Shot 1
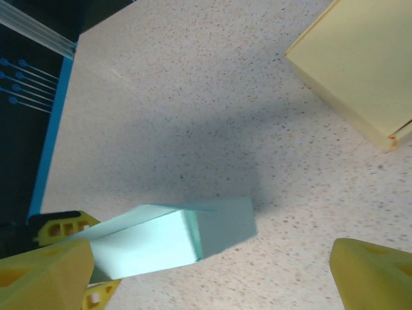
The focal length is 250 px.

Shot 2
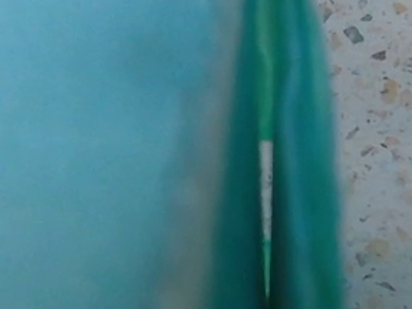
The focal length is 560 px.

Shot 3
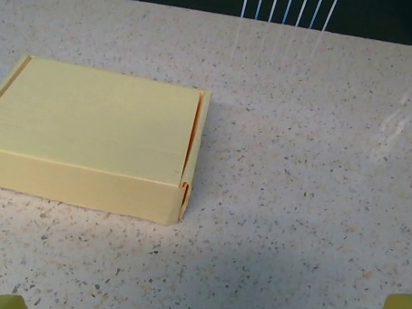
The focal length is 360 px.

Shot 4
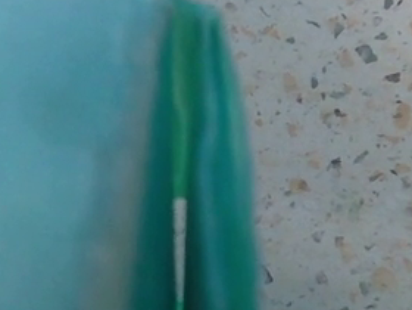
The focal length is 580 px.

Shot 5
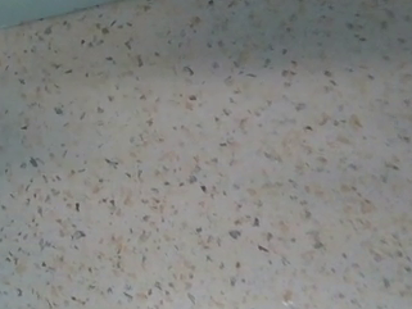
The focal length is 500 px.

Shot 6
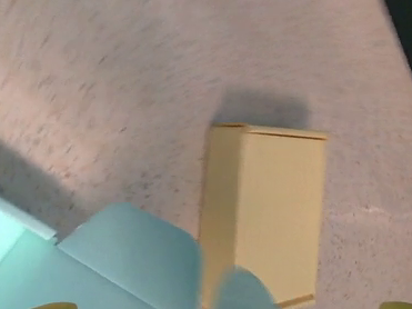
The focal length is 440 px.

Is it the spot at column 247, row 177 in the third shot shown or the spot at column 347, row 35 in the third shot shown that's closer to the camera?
Going with the spot at column 247, row 177 in the third shot shown.
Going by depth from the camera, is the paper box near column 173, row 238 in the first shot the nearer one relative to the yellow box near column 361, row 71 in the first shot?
Yes.
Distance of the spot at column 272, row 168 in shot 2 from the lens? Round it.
It's about 12 cm away.
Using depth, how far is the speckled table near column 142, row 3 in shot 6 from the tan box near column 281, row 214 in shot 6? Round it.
They're about 19 cm apart.
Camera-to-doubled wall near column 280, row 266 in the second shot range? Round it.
Around 11 cm.
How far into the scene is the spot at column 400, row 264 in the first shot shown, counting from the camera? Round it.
7 cm or so.
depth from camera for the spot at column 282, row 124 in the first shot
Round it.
32 cm, roughly.
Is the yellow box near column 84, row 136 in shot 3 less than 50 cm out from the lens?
Yes.
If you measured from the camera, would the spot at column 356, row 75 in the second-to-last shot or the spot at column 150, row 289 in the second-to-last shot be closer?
the spot at column 356, row 75 in the second-to-last shot
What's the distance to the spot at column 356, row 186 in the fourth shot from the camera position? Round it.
Approximately 12 cm.
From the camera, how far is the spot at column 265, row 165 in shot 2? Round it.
Roughly 12 cm.
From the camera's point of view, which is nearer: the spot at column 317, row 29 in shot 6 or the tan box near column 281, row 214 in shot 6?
The nearer one is the tan box near column 281, row 214 in shot 6.
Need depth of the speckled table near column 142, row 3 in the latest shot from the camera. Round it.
Its depth is about 31 cm.
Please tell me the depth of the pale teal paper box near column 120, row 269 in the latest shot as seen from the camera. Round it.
It's 21 cm away.
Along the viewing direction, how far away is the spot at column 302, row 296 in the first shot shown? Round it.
It's roughly 26 cm from the lens.
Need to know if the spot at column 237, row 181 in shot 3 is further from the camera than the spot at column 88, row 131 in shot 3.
Yes.
